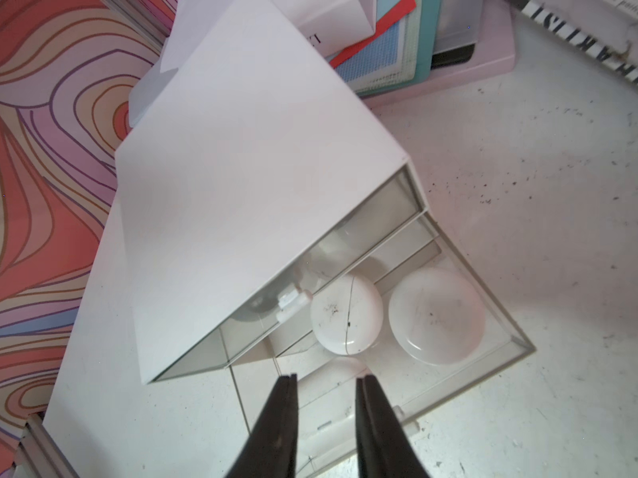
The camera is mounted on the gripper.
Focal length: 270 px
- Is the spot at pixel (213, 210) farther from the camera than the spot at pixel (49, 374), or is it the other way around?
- the spot at pixel (49, 374)
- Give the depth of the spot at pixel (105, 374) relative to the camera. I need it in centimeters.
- 40.4 centimetres
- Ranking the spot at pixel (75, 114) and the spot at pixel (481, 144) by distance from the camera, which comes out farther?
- the spot at pixel (75, 114)
